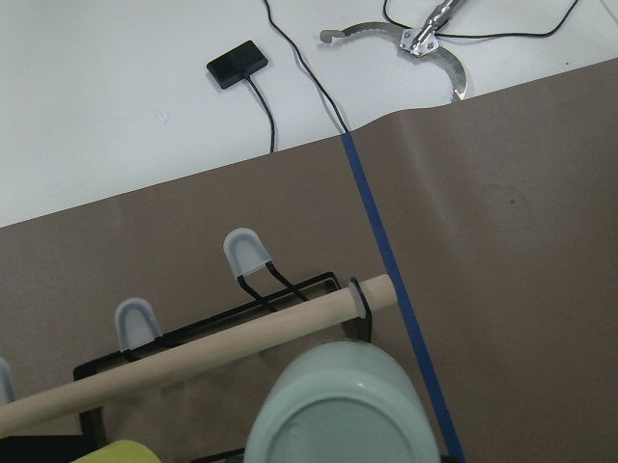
Along the camera's viewing axis, pixel (92, 136) is 594 mm out.
The camera sees pixel (243, 135) at a depth of 573 mm.
Pixel (479, 394) and pixel (353, 27) are 500 mm apart.
From where the picture was taken, pixel (353, 27) is about 621 mm away.
Of pixel (235, 128) and pixel (495, 154), the shallower in depth is pixel (495, 154).
